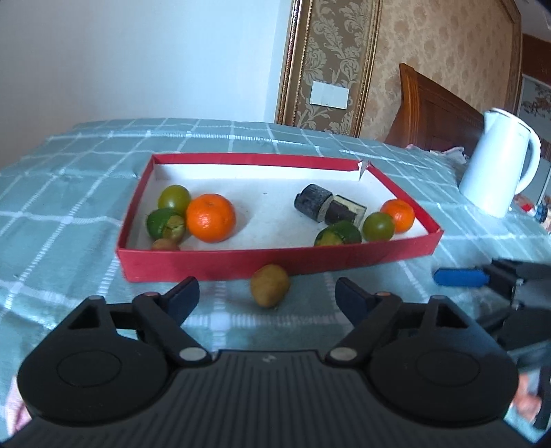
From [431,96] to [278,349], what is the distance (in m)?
1.43

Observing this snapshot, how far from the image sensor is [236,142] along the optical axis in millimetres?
489

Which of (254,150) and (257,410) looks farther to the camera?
(254,150)

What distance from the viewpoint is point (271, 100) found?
2.820 feet

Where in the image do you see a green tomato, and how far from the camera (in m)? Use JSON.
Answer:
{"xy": [378, 226], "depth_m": 0.242}

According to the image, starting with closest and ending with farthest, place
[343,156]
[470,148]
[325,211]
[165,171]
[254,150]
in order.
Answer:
[325,211]
[165,171]
[254,150]
[343,156]
[470,148]

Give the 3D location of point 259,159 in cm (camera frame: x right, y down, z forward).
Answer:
(-1.3, -8.0, 33.8)

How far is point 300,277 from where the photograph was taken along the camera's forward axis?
0.664 feet

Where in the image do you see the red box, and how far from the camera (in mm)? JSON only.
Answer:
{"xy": [276, 257], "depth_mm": 181}

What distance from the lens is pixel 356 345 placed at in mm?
64

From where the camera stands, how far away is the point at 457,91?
1218 millimetres

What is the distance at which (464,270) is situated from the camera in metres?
0.19

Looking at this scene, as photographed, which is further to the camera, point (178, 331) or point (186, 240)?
point (186, 240)

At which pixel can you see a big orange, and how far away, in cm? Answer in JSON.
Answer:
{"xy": [211, 217], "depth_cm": 20.4}

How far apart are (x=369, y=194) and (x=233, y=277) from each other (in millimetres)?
258

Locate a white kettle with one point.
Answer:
(499, 165)

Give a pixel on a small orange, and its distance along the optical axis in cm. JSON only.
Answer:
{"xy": [398, 215], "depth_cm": 26.3}

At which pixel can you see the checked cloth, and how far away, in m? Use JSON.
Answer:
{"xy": [86, 193], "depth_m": 0.261}

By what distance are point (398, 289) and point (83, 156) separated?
1.616 ft

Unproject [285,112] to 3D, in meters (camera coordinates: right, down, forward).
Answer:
(0.055, -0.373, 0.852)

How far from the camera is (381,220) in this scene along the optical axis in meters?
0.24

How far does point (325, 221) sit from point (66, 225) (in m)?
0.28

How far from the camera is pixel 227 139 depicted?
0.50 m
